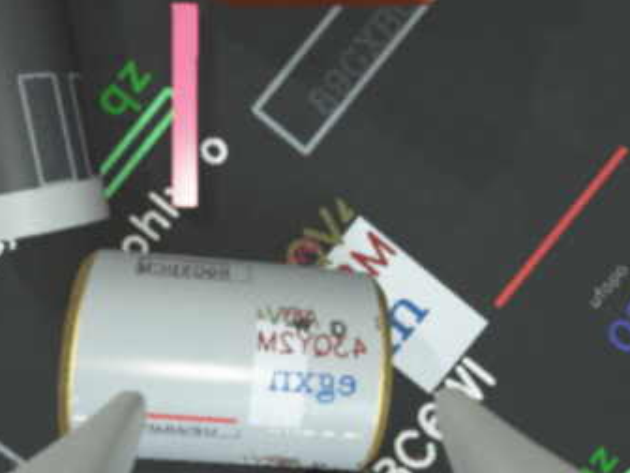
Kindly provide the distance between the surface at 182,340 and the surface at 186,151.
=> 8.6 cm.
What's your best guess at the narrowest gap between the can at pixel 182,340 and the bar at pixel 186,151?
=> 2.3 cm.
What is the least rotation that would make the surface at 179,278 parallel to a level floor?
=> 60 degrees.
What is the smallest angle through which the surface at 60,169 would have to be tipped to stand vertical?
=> 49 degrees.
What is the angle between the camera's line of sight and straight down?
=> 9 degrees.
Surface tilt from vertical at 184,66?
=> 90 degrees.
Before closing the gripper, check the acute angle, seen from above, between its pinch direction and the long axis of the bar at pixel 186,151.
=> 89 degrees.
